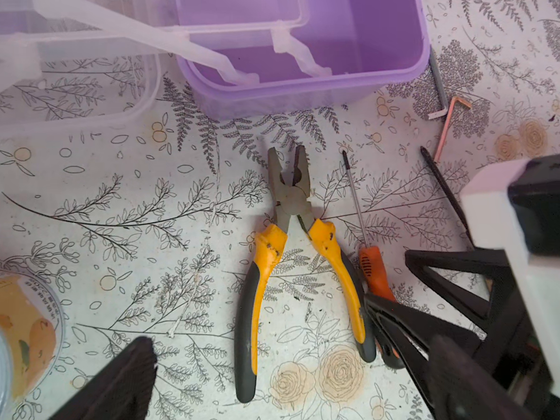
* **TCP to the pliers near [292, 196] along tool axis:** 0.14 m
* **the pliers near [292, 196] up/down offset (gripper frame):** 0.03 m down
